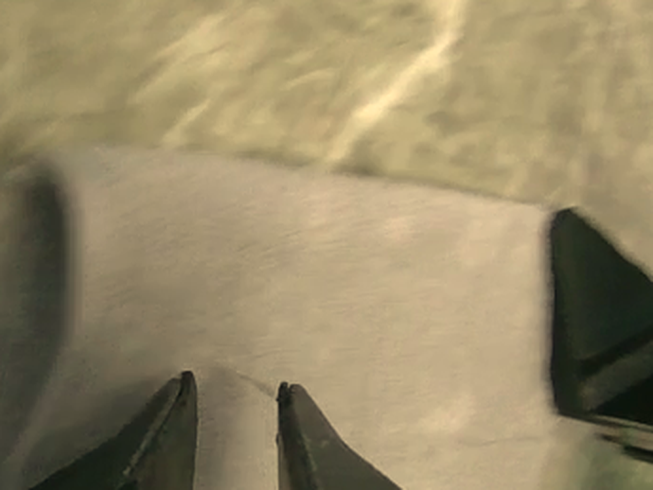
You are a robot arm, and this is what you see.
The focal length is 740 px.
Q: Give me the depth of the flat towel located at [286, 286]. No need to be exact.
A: Approximately 18 cm
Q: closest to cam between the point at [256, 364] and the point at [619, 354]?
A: The point at [256, 364]
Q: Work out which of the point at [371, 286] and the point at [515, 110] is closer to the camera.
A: The point at [371, 286]
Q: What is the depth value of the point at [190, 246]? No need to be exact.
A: Approximately 16 cm
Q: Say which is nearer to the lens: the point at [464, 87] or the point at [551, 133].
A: The point at [464, 87]
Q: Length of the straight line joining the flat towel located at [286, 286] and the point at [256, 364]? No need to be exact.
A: Approximately 2 cm
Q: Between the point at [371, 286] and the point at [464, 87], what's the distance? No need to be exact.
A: Approximately 7 cm
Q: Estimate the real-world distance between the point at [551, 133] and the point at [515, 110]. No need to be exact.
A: Approximately 3 cm
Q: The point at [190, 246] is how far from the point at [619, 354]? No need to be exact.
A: Approximately 20 cm
